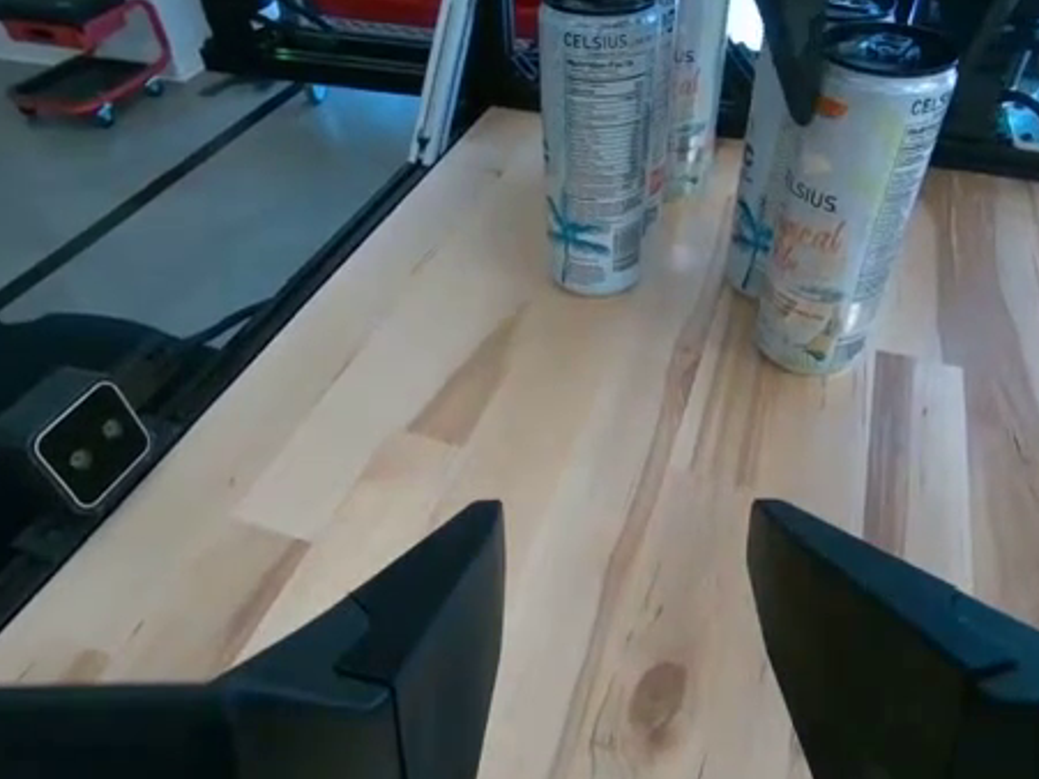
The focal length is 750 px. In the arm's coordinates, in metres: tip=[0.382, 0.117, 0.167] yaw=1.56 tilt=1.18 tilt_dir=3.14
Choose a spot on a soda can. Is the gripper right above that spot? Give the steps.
Soda can: pixel (694, 102)
Where the gripper would land: below the image
Error right in the image ≈ 0.064 m
Error up in the image ≈ 0.391 m
Image right, in the arm's axes = (cos(yaw), sin(yaw)) = (cos(1.56), sin(1.56)) = (0.011, 1.000)
Image up, in the arm's axes = (-sin(yaw), cos(yaw)) = (-1.000, 0.011)
Move = error right · image right + error up · image up = 0.064 · (0.011, 1.000) + 0.391 · (-1.000, 0.011) = (-0.390, 0.068) m
Goal = tip + move = (0.382, 0.117) + (-0.390, 0.068) = (-0.008, 0.185) m
Length of the move = √((-0.390)² + 0.068²) = 0.396 m
Lined up (within 0.02 m)? 0.396 ≥ 0.02, so no
